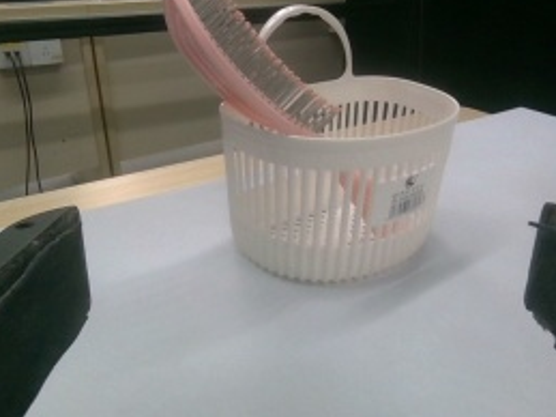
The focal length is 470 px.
Estimate the distance between the camera and the spot at <28, 74>.
[A] 1.25m
[B] 0.71m
[C] 2.18m
[D] 3.81m
-> A
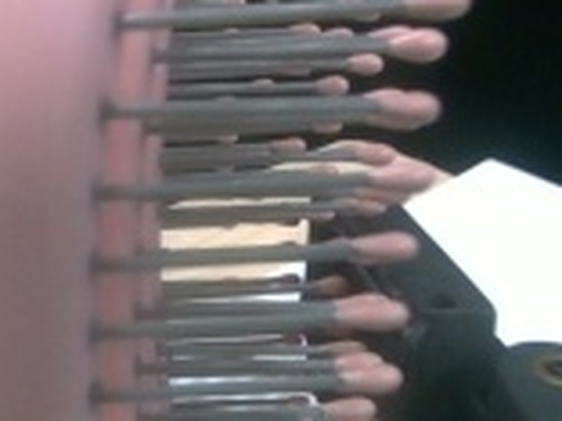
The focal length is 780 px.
Estimate the distance between the camera and the spot at <81, 156>.
[A] 0.13m
[B] 0.03m
[C] 0.01m
[D] 0.06m
-> D
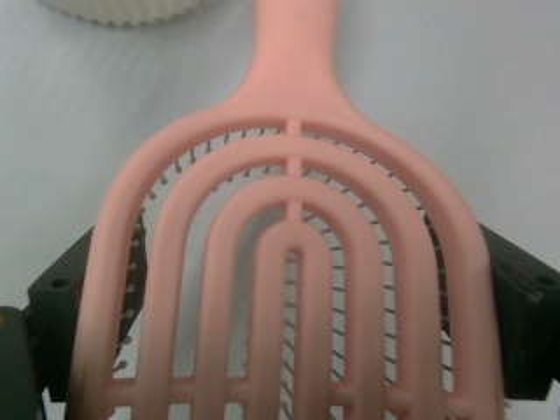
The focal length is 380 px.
Estimate the distance between the camera and the spot at <189, 77>.
[A] 0.17m
[B] 0.66m
[C] 0.34m
[D] 1.29m
-> A
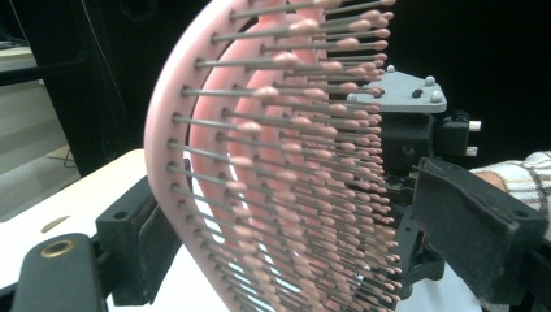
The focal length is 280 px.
Estimate the distance between the camera and the spot at <159, 170>.
[A] 0.12m
[B] 0.25m
[C] 0.06m
[D] 0.49m
-> C
